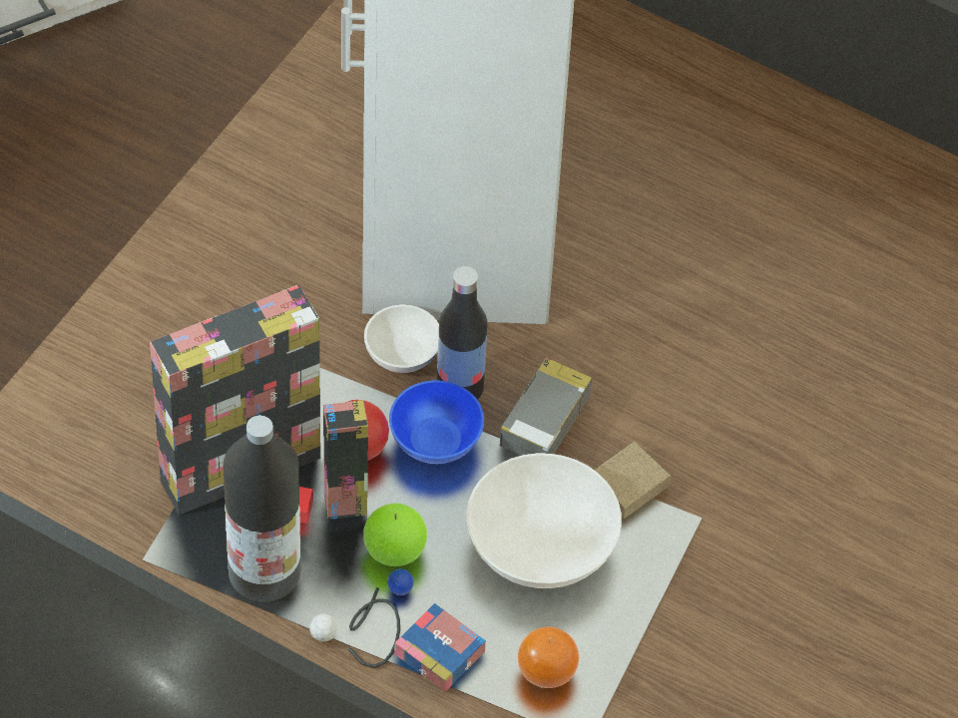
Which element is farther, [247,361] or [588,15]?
[588,15]

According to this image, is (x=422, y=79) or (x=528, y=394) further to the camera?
(x=528, y=394)

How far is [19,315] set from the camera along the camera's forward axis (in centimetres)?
543.5

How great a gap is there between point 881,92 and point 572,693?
1.000 metres

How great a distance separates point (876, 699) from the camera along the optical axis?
13.661ft

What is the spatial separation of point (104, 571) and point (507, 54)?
824 millimetres

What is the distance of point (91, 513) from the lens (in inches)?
168.63

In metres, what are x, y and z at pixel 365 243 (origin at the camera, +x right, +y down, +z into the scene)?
(-0.142, -0.144, 4.351)

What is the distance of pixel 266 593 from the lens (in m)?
4.200

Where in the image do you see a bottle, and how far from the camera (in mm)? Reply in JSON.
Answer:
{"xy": [262, 513], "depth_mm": 4055}

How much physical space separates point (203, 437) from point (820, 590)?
2.546 ft

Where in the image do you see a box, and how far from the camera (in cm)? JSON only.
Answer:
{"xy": [345, 459], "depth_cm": 418.4}

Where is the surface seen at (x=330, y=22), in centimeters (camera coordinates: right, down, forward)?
(-20.3, -46.1, 476.2)

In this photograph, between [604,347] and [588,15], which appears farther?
[588,15]

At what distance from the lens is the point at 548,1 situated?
3.969m

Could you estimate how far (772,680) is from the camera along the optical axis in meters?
4.175

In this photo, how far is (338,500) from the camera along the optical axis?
425.4 cm

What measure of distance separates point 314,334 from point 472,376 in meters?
0.301

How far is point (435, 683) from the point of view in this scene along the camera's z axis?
4.151m
